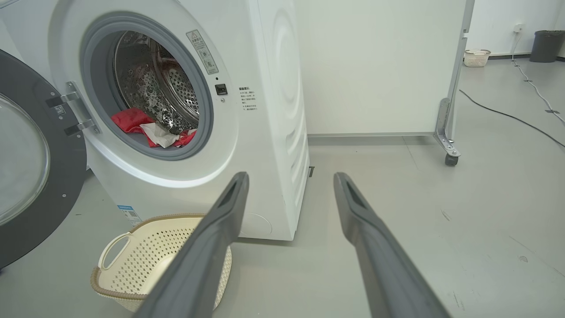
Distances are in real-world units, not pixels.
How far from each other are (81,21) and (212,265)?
645mm

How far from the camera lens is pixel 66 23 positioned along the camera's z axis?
44.2 cm

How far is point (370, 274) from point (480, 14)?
3629 millimetres

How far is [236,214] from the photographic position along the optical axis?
0.297 feet

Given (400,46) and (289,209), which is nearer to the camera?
(289,209)

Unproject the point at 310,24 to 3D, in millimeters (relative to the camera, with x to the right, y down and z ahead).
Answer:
(129, -621, 895)

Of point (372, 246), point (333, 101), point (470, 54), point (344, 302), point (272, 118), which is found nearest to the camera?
point (372, 246)

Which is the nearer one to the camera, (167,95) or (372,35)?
(167,95)

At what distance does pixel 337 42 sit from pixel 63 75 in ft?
3.03

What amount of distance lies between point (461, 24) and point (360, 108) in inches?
18.44

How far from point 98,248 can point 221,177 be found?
2.099 ft

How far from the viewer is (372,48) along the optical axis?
894 millimetres

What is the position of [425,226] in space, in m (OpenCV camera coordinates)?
(0.470, 0.171, 0.684)

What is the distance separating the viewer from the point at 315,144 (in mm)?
1268

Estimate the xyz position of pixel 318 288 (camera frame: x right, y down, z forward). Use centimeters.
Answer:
(10.3, 30.7, 57.3)

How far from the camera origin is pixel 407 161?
0.99 m

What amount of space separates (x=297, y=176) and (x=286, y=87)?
287 millimetres

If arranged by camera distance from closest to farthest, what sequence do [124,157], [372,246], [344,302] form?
[372,246], [344,302], [124,157]

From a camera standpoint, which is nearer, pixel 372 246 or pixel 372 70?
pixel 372 246

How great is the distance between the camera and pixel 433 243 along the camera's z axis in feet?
2.07

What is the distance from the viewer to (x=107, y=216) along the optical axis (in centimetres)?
97.0

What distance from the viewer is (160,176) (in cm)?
64.4

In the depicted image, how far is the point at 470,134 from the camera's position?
111.2 centimetres
